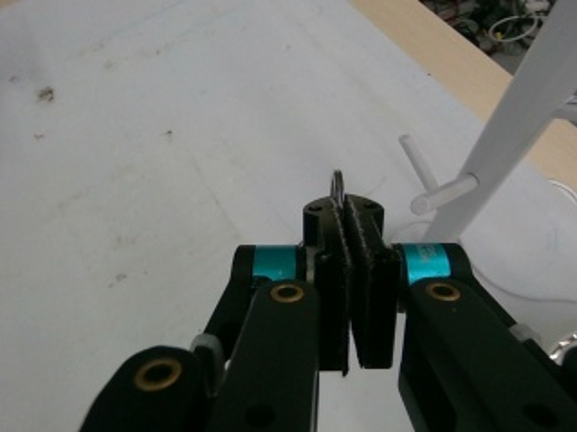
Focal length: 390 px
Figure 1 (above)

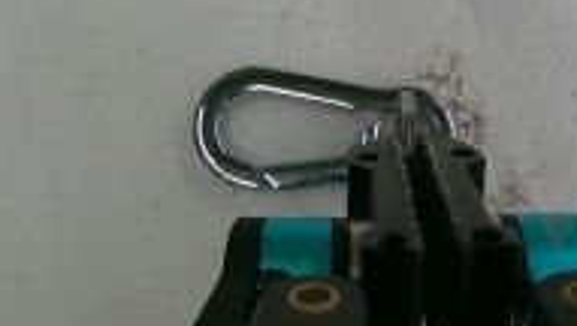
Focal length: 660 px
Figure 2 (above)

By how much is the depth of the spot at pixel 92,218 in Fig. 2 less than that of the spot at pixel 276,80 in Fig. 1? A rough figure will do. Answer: 27 centimeters.
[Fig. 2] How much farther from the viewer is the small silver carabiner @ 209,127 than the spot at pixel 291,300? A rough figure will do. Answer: 6 centimeters.
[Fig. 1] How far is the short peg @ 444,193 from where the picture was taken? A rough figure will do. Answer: 17 centimeters.
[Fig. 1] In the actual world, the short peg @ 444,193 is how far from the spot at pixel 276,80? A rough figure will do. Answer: 28 centimeters.
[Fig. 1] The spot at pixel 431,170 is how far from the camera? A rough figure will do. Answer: 34 centimeters.
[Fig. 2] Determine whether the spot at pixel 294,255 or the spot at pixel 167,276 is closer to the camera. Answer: The spot at pixel 294,255.
